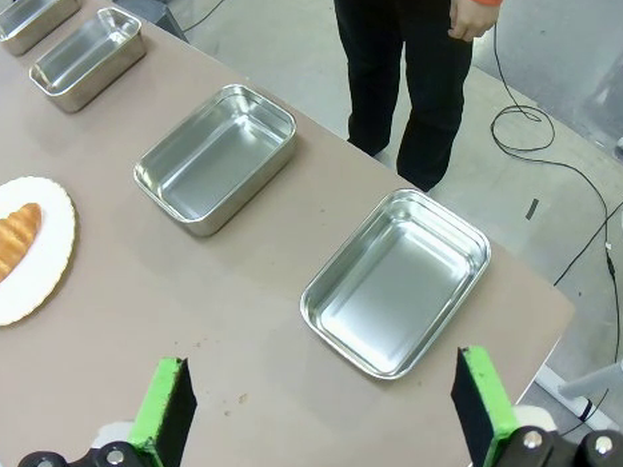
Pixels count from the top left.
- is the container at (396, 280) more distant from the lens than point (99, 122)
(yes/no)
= No
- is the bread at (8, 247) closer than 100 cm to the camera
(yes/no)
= Yes
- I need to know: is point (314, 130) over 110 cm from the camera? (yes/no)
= No
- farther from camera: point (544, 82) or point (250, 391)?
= point (544, 82)
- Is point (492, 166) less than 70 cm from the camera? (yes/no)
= No
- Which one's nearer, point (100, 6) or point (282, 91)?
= point (100, 6)
